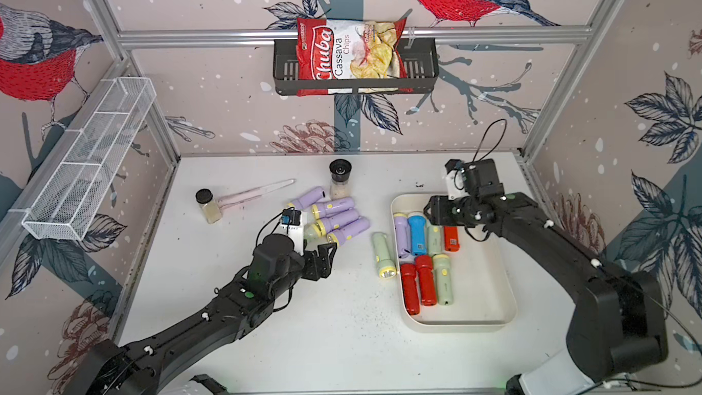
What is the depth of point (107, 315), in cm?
92.8
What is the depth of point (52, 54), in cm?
76.6
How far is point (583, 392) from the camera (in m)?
0.552
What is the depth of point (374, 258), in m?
0.974
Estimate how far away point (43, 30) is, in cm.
74.3
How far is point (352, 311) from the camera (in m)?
0.897
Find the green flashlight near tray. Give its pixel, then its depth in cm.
(384, 254), 96.5 cm
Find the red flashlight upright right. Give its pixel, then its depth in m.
(408, 272), 0.918 m
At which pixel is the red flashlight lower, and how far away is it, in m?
(425, 263), 0.944 m
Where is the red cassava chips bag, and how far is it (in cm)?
(326, 48), 88.6 cm
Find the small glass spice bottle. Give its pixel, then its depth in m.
(204, 197), 0.997 m
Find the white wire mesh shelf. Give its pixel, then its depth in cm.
(64, 210), 70.7 cm
